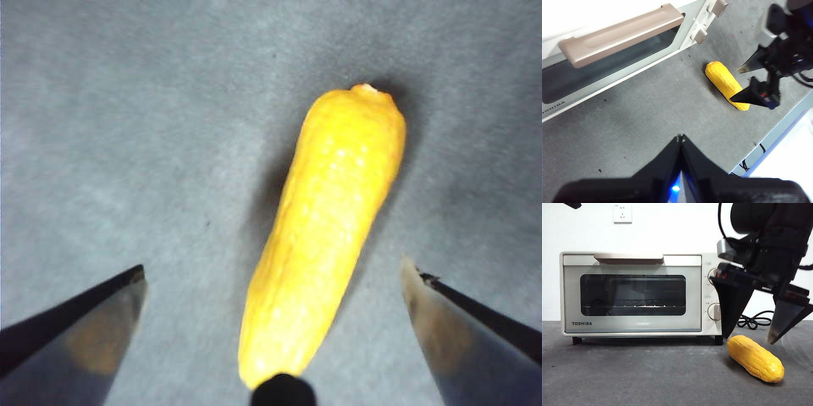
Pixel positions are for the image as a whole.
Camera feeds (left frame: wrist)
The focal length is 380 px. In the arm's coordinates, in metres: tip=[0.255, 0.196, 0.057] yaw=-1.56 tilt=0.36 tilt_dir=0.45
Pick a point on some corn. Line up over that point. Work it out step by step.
Corn: at (326, 227)
Spot straight below the gripper: (279, 272)
Gap right in the image ~ 0.016 m
Gap up in the image ~ 0.017 m
Image right, in the arm's axes = (cos(yaw), sin(yaw)) = (cos(-1.56), sin(-1.56)) = (0.011, -1.000)
Image up, in the arm's axes = (-sin(yaw), cos(yaw)) = (1.000, 0.011)
Move = gap right * image right + gap up * image up = 0.016 * (0.011, -1.000) + 0.017 * (1.000, 0.011) = (0.017, -0.016) m
New position = tip + move = (0.255, 0.196) + (0.017, -0.016) = (0.272, 0.180) m
Distance to move = sqrt(0.017**2 + (-0.016)**2) = 0.023 m
Lined up before the move (within 0.02 m)? 0.023 >= 0.02, so no
